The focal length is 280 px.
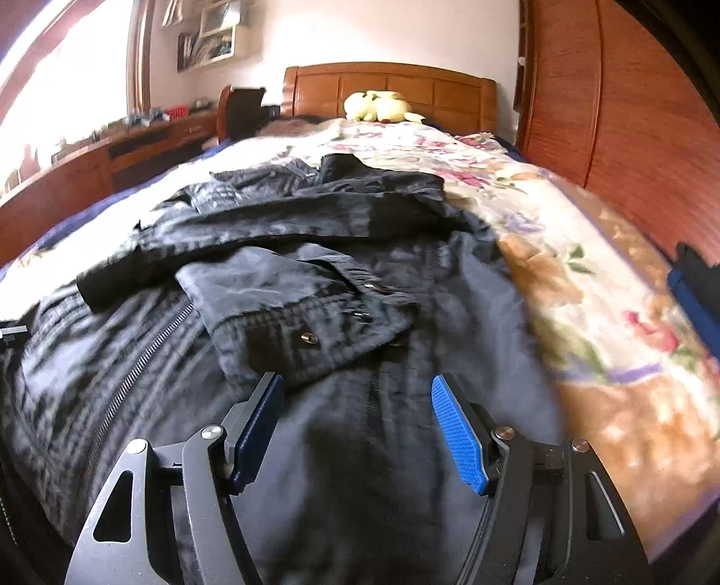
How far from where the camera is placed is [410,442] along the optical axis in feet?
0.381

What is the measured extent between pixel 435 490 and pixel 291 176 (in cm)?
47.5

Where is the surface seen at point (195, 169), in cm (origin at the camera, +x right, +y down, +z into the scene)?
(-51.2, -42.3, 67.8)

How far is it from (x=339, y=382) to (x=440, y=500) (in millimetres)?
79

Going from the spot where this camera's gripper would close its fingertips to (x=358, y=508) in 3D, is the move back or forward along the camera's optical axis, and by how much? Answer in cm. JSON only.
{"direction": "back", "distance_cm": 4.1}

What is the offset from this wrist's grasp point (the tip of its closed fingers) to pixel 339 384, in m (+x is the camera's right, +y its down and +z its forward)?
(-0.012, 0.005, 0.013)

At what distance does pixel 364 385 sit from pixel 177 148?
1.788 m

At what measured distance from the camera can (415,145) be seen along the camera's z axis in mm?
965

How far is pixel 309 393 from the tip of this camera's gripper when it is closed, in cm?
2.9

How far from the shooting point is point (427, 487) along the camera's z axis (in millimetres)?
98

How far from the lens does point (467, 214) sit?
11.07 inches

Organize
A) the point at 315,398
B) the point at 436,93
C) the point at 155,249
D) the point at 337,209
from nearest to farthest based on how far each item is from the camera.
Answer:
the point at 315,398
the point at 155,249
the point at 337,209
the point at 436,93

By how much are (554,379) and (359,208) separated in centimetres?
23.4

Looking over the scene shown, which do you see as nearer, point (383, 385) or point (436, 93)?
point (383, 385)

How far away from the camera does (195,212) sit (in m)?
0.292

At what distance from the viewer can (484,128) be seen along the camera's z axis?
4.539ft

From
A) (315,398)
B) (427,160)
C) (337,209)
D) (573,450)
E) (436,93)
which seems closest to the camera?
(573,450)

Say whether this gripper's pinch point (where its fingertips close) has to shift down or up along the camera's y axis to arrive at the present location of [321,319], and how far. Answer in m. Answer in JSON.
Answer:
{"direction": "up", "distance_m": 0.028}

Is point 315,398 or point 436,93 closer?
point 315,398

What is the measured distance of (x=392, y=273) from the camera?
0.231 metres

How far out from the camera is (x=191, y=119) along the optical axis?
1.183 metres

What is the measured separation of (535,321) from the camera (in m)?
0.210

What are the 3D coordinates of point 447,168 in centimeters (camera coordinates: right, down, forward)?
(21.7, -33.9, 60.6)

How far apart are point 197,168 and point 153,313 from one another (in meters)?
0.760

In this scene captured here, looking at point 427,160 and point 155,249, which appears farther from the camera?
point 427,160

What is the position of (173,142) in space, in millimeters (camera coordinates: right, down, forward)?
(-1063, -930, 1114)

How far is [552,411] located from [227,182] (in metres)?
0.499
